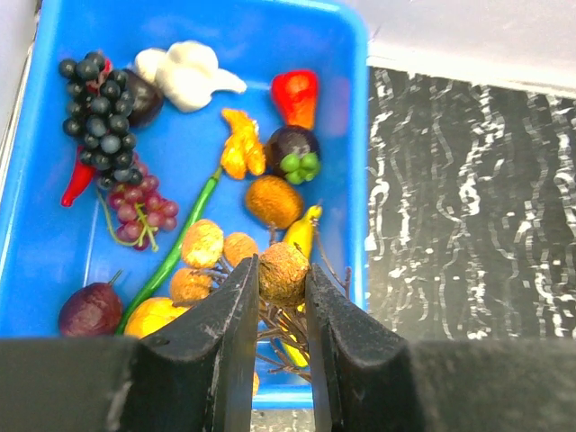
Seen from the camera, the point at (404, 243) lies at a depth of 49.5cm.
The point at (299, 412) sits 43.0cm from the camera.
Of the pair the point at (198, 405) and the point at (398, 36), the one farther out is the point at (398, 36).
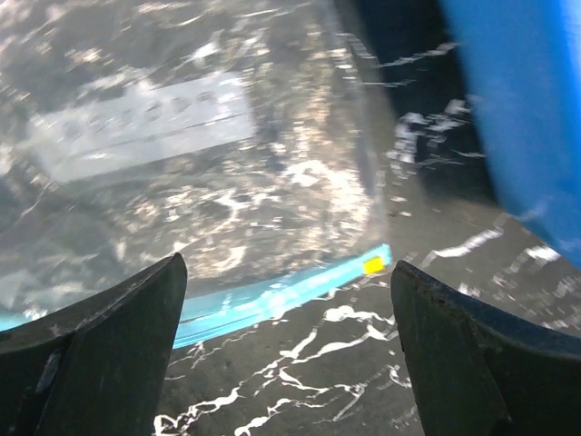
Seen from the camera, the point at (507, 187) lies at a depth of 23.6cm.
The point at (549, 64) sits 13.2cm from the camera.
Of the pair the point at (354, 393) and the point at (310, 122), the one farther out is the point at (354, 393).
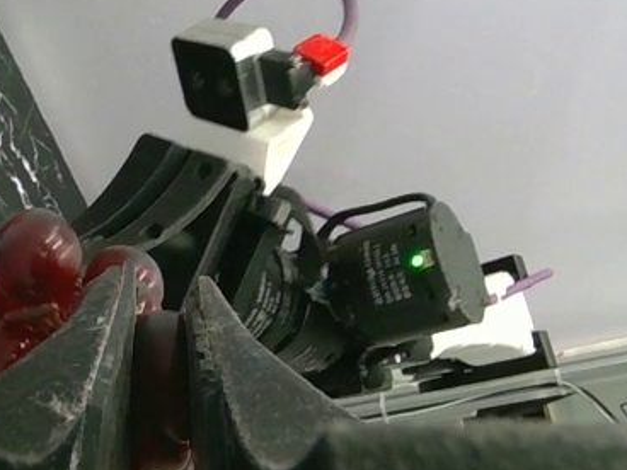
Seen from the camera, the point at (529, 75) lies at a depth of 80.8cm.
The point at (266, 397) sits 8.2cm from the camera.
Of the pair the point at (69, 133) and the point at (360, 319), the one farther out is the point at (69, 133).
